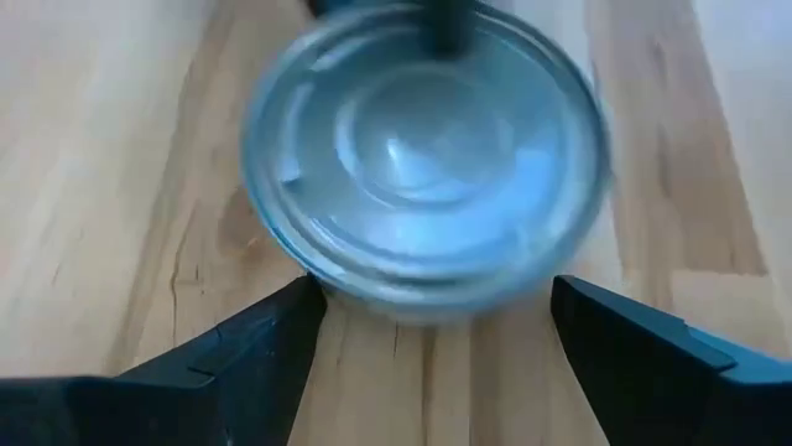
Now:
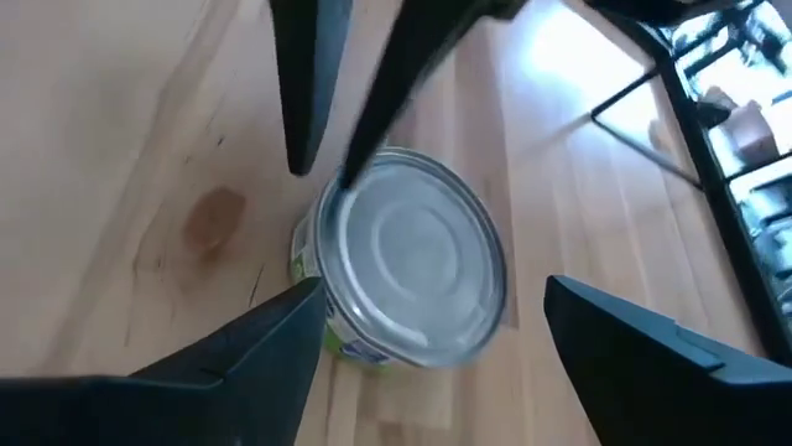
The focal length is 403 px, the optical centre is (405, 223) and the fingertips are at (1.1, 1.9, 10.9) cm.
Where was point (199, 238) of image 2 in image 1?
[235, 242]
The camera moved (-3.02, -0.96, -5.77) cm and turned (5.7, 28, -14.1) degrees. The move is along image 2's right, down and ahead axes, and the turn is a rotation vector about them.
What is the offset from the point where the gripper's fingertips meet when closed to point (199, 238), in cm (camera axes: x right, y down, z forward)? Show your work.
In image 1: (235, 242)
Lens distortion: small
With the camera's turn undone = (235, 242) rotated by (-5.7, -28, 14.1) degrees = (-96, 207)
Shift in x = -96 - 199 = -295 px
Pixels from centre = -96 - 405 = -501 px
Depth = (focal length * move right - pixels from centre * move ahead) / shift = (403 * (-3.02) - (-501) * (-5.77)) / (-295) = (-1217.06 - 2890.77) / (-295) = -4107.83 / (-295) = 13.9 cm
Right of the camera = (x - centre x) * depth / focal length = (199 - 405) * 13.9 / 403 = -7.1 cm
Down from the camera = (y - centre y) * depth / focal length = (238 - 223) * 13.9 / 403 = 0.5 cm
From the fingertips = (right, down, depth) - fingertips = (-7.1, 0.5, 13.9) - (1.1, 1.9, 10.9) = (-8.2, -1.4, 3.0) cm
Is that point where the fingertips would close? no
